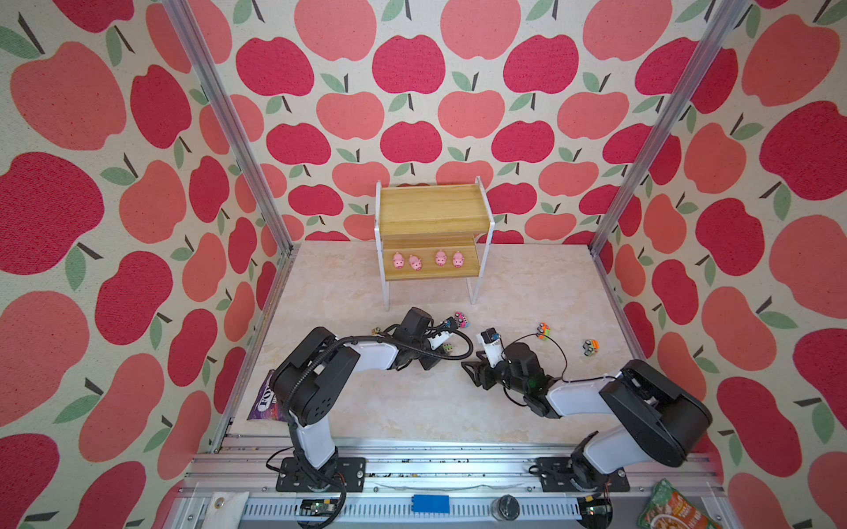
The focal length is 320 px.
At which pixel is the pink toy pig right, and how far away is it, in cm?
(398, 261), 94.3 cm
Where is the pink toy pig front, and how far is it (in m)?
(458, 258), 0.950 m
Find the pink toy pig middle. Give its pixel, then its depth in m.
(415, 263), 0.936 m
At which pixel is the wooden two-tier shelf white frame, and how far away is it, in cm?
(424, 232), 80.2 cm
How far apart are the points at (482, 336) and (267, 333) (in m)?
0.666
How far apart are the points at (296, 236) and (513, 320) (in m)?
0.859
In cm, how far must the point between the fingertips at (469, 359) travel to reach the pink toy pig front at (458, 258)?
29.1
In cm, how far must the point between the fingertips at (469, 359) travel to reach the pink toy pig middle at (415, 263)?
31.3
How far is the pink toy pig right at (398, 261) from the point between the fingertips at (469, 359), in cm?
34.7
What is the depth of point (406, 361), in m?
0.750
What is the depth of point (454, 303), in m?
1.071
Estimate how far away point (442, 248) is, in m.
0.984
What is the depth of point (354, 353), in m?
0.531
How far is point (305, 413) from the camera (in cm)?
47.6
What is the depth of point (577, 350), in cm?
96.9
